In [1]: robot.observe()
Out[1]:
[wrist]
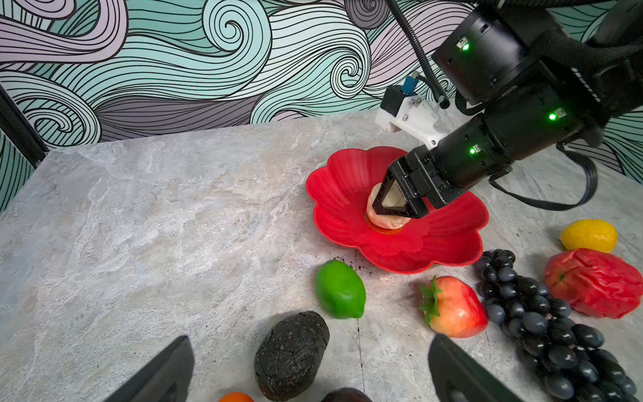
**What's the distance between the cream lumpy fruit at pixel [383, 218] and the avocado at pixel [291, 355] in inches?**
8.2 in

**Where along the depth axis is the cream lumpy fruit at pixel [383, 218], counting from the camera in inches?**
13.7 in

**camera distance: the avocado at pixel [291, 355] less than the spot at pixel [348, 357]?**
Yes

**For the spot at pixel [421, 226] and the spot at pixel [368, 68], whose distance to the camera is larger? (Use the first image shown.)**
The spot at pixel [368, 68]

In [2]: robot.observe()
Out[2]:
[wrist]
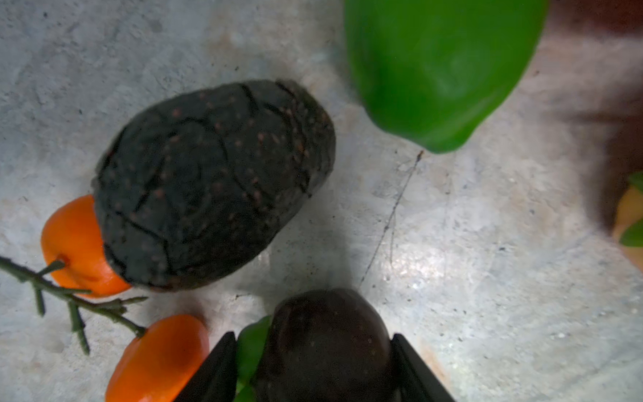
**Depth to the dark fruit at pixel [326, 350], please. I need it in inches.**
2.9 in

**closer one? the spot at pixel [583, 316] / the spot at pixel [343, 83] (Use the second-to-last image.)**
The spot at pixel [583, 316]

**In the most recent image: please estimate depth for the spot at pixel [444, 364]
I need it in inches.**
5.1 in

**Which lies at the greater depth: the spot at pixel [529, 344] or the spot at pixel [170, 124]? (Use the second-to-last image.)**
The spot at pixel [170, 124]

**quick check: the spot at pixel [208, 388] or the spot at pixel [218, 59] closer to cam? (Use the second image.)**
The spot at pixel [208, 388]

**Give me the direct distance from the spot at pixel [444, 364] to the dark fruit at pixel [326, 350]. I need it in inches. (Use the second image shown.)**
3.7 in

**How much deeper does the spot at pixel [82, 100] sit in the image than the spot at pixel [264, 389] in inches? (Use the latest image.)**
1.4 in

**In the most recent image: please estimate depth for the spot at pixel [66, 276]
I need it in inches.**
3.6 in

